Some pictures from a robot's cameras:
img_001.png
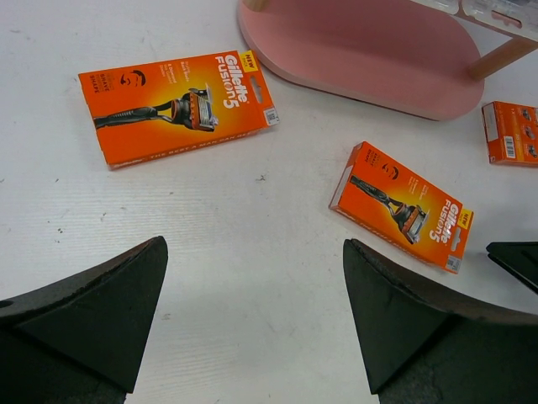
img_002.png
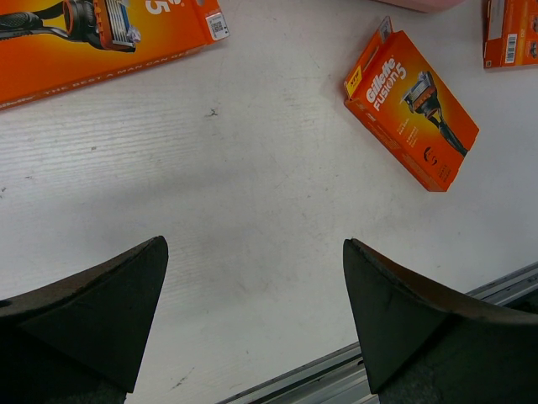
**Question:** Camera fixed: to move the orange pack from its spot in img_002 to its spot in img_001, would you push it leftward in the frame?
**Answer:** yes

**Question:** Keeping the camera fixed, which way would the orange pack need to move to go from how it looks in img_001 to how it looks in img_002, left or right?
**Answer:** right

